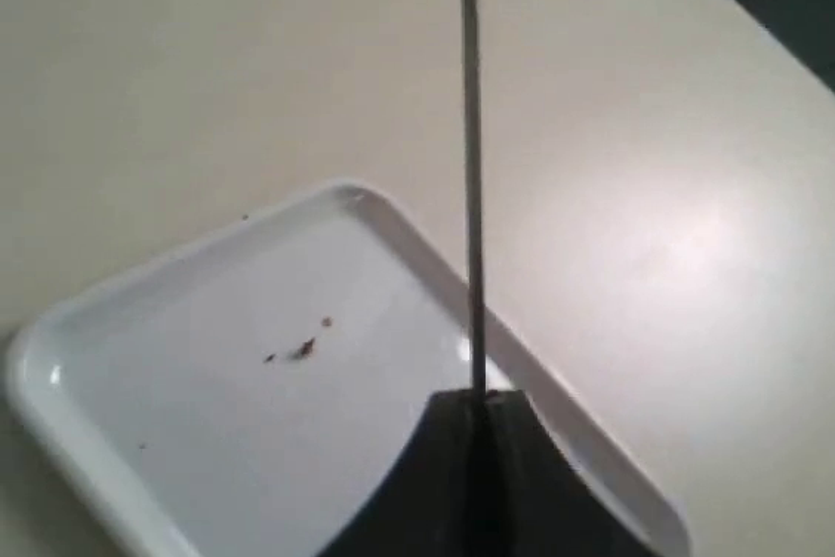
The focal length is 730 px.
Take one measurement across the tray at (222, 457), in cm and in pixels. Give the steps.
True size ≈ 18.9 cm
Opposite edges: (92, 506), (418, 235)
Size in the image = √((418 - 92)² + (506 - 235)²) = 424 px
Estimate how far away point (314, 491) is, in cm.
28.5
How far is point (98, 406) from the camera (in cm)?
26.6
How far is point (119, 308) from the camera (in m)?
0.29
